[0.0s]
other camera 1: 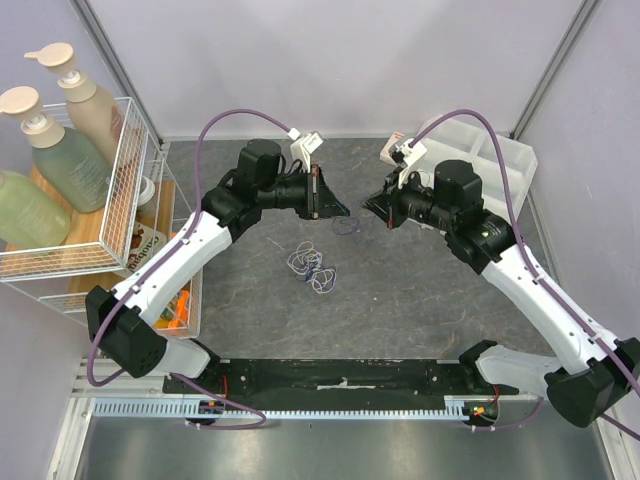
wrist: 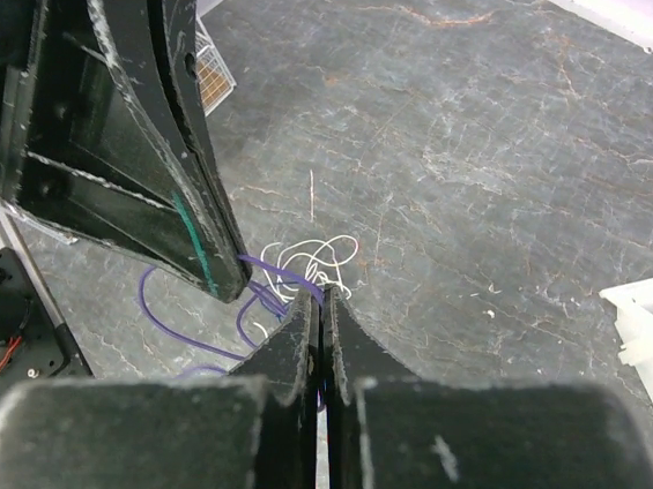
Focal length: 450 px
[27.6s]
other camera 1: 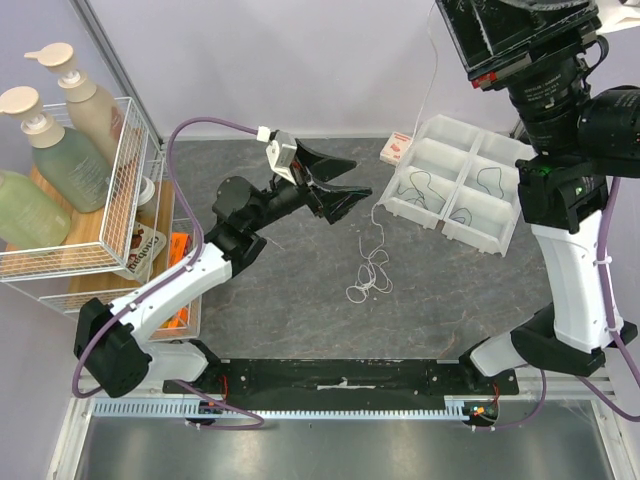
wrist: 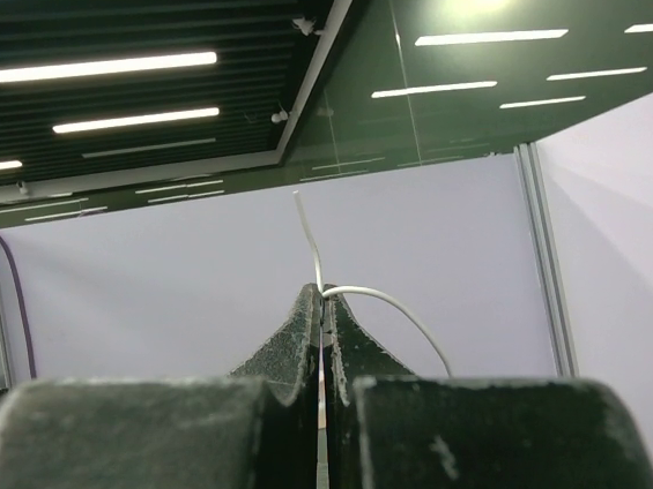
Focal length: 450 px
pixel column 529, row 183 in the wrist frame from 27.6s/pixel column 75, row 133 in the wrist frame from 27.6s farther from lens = pixel column 75, row 133 in the wrist frame from 27.6s
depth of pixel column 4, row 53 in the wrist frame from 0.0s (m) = 0.118
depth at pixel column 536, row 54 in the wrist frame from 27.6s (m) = 1.099
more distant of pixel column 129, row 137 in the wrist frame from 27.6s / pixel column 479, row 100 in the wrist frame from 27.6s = pixel column 129, row 137 in the wrist frame from 27.6s
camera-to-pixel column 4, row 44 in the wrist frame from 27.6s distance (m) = 2.051
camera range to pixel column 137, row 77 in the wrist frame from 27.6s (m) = 2.619
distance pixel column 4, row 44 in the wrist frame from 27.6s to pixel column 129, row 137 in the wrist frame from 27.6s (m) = 1.479
